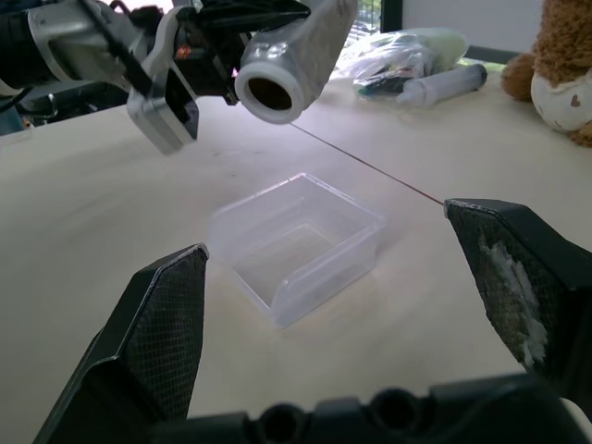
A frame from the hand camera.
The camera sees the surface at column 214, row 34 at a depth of twenty-three centimetres.
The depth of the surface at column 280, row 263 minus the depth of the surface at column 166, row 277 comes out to twenty-two centimetres.
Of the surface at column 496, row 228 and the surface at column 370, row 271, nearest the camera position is the surface at column 496, row 228.
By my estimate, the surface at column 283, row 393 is twenty-one centimetres from the camera.
